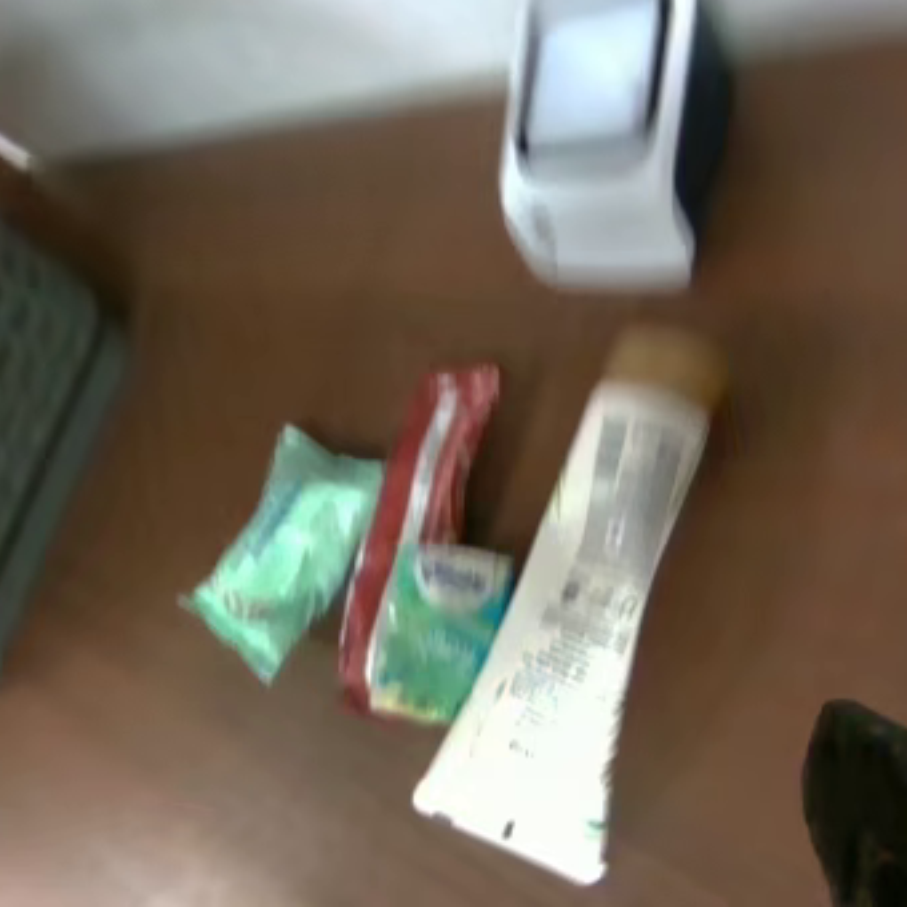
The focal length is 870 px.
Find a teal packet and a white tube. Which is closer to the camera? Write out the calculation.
Teal packet: at (265, 596), depth ≈ 44.7 cm
White tube: at (513, 785), depth ≈ 33.9 cm
Depths: 33.9 < 44.7
Closer to the camera: white tube
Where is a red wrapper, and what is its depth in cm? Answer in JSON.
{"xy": [420, 508], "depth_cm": 41.9}
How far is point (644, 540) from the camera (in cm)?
33.4
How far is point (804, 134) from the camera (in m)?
0.399
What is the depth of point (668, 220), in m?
0.382
